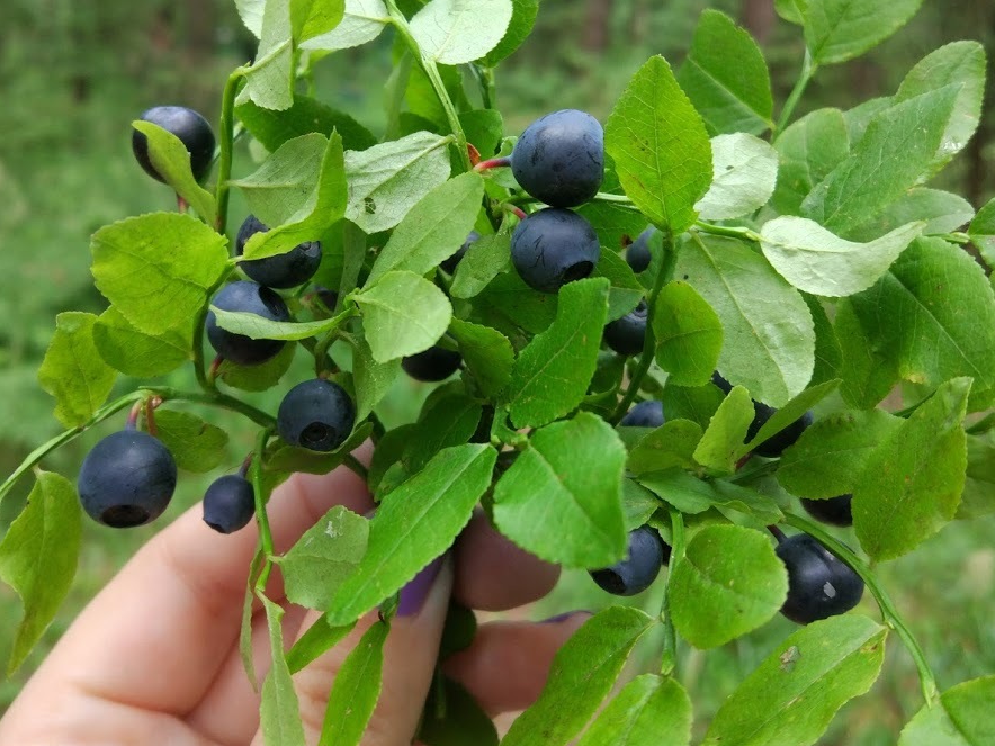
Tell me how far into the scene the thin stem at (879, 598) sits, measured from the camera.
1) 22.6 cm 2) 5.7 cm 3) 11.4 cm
3) 11.4 cm
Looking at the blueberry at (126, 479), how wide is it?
1.0 cm
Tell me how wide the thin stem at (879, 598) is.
0.1 cm
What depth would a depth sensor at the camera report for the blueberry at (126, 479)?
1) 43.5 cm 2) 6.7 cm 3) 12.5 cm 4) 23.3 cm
3) 12.5 cm
